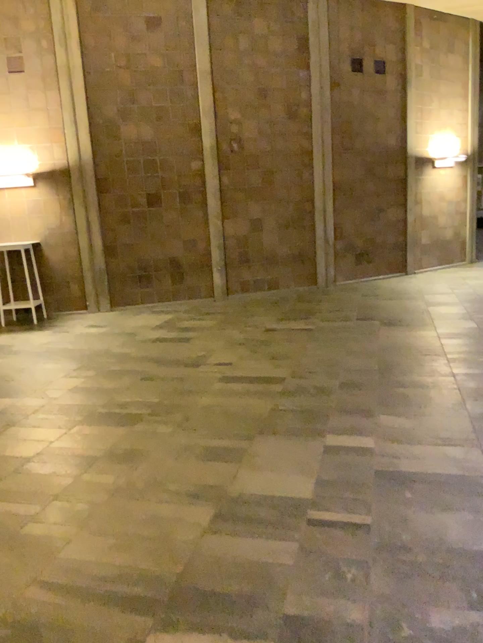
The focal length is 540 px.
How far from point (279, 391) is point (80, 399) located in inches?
65.3

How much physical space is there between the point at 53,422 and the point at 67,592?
202 cm

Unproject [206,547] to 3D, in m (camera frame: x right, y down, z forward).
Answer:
(-0.15, 1.04, 2.38)

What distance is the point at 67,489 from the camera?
117 inches

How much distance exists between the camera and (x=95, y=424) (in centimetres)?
390

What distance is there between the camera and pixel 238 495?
2.80 metres

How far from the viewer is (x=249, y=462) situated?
10.4 ft

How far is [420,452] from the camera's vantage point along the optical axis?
315 centimetres

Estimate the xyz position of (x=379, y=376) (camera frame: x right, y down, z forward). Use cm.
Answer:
(118, 53, 453)

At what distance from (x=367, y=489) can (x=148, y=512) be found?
1.12 metres

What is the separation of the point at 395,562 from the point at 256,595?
0.59 m

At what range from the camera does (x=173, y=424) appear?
3826 mm

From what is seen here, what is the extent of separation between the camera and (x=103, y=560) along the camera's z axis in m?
2.33

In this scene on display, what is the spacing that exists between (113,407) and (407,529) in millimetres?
2559

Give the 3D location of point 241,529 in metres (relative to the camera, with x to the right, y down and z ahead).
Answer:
(0.00, 1.01, 2.49)

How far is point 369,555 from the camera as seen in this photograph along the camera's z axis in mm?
2262

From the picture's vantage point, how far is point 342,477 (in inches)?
115
